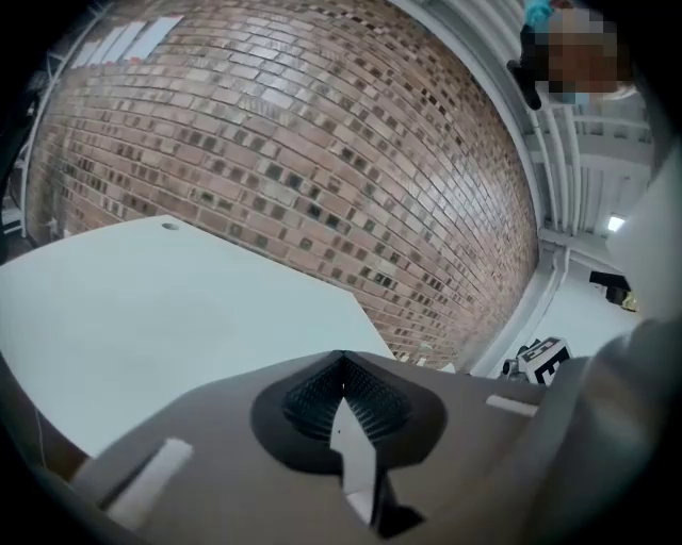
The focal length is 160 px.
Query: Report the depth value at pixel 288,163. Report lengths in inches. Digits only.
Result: 18.5
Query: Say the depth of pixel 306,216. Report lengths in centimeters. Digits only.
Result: 55.5
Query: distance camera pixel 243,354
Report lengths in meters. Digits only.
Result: 0.195
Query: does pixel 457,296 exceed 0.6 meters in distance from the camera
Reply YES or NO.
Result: YES
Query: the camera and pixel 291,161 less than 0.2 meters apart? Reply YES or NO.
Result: NO
